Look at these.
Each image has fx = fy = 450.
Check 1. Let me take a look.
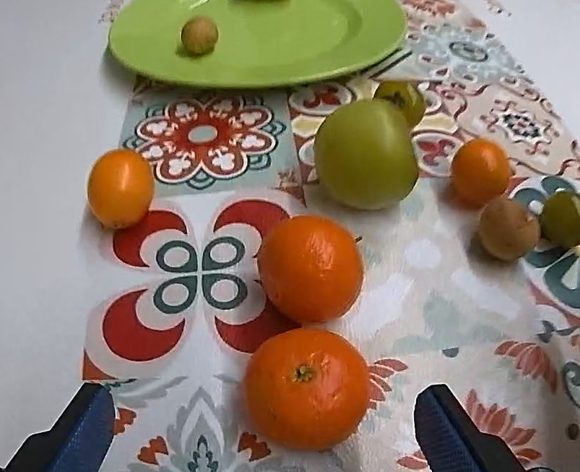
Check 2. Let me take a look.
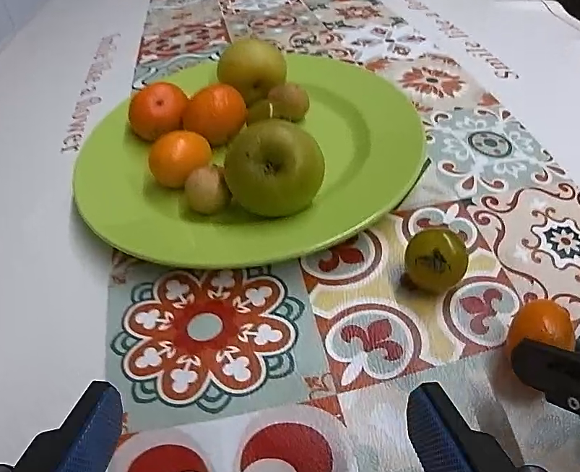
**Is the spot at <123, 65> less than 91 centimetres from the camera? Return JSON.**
{"result": true}

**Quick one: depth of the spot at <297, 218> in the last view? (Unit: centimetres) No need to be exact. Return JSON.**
{"result_cm": 22}

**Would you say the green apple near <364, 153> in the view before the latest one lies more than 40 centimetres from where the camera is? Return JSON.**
{"result": false}

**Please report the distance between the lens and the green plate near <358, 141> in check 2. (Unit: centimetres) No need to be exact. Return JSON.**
{"result_cm": 27}

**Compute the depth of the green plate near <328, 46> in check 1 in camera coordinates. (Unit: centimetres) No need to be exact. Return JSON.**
{"result_cm": 29}

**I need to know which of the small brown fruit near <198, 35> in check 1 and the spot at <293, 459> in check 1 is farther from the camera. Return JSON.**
{"result": "small brown fruit near <198, 35> in check 1"}

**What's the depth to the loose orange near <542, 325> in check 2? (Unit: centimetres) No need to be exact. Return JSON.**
{"result_cm": 16}

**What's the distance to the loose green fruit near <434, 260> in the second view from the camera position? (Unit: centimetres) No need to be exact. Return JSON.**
{"result_cm": 19}

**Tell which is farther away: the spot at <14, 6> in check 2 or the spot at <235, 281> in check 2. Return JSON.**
{"result": "spot at <14, 6> in check 2"}

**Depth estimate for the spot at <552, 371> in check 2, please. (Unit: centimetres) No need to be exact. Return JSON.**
{"result_cm": 13}

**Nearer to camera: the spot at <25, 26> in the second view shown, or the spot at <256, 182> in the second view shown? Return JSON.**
{"result": "spot at <256, 182> in the second view shown"}

